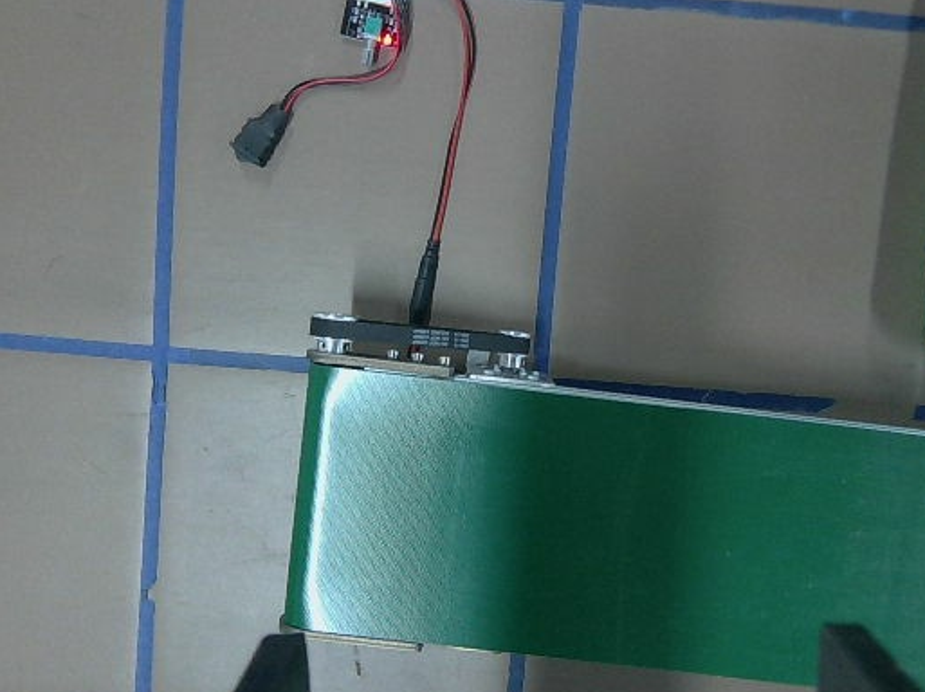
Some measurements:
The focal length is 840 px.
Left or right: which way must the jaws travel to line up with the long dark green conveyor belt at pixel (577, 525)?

right

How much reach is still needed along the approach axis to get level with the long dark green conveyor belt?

approx. 29.2 cm

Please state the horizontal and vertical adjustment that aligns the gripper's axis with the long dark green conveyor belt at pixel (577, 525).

right: 3.2 cm; down: 7.4 cm

